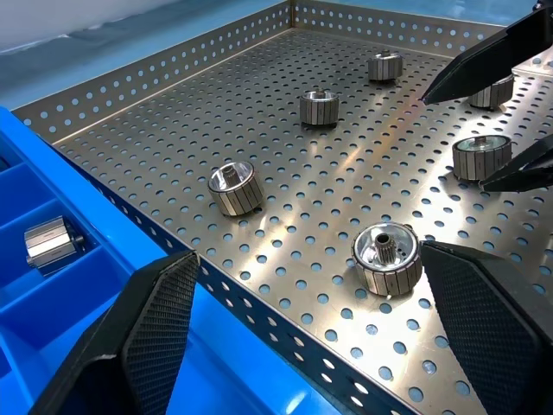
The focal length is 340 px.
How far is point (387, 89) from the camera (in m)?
0.369
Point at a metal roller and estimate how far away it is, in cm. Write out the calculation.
Location: (235, 183)
Edges: (214, 199), (257, 177)
Span in the image = √((257 - 214)² + (199 - 177)²) = 48 px
True span ≈ 3.5 cm
Depth = focal length × true span / span in the image = 340 × 3.5 / 48 = 24.8 cm
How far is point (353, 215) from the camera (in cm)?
24.3
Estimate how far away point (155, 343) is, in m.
0.073
